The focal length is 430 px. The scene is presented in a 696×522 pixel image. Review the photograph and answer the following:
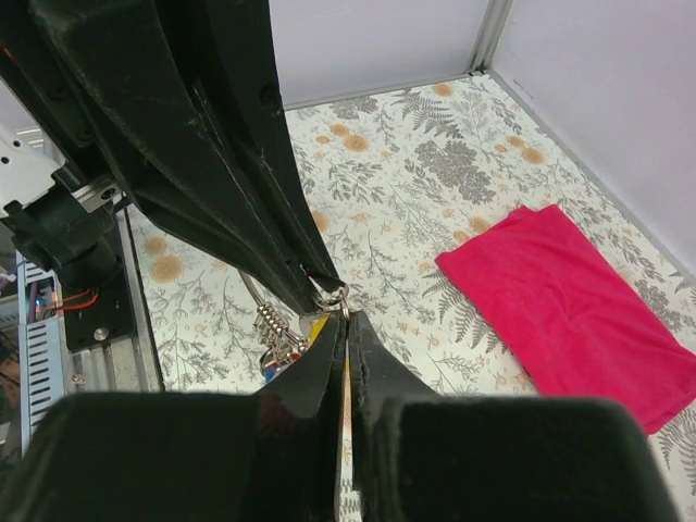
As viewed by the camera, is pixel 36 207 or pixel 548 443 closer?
pixel 548 443

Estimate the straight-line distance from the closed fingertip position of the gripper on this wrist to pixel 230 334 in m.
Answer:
0.38

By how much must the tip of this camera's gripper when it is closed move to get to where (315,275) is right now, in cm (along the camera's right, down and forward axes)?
(-1.3, -1.5, 1.5)

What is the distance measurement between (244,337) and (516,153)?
540mm

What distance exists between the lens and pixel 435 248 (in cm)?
59.2

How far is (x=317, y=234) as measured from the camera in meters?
0.16

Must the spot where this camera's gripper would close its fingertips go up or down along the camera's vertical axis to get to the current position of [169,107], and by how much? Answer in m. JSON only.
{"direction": "up", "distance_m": 0.059}

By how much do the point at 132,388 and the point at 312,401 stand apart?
45.3cm

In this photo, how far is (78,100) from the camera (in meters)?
0.11

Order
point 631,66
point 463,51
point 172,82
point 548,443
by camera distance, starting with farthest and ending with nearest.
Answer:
1. point 463,51
2. point 631,66
3. point 172,82
4. point 548,443

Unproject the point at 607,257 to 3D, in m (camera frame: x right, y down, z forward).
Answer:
(0.373, -0.013, 0.616)

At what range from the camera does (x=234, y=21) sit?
0.351 feet

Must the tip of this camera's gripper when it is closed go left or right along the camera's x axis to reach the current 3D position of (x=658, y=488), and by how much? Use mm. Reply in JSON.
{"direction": "right", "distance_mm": 23}

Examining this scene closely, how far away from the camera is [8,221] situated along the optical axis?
0.38m

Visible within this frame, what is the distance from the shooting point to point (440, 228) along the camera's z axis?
61.4 centimetres

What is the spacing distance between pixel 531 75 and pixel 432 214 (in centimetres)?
40.2

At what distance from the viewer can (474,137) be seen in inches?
28.98

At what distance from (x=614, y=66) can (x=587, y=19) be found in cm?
9.1

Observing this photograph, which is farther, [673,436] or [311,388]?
[673,436]

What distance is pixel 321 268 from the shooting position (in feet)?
0.53

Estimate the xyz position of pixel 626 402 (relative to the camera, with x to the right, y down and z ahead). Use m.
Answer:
(0.309, 0.154, 0.472)

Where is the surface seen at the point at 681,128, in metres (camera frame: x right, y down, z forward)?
(0.461, -0.192, 0.589)

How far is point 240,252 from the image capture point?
0.17m

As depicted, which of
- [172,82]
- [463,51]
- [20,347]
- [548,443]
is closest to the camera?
[548,443]

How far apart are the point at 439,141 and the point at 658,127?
12.50 inches

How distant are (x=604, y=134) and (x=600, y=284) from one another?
289mm

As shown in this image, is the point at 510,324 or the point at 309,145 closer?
the point at 510,324
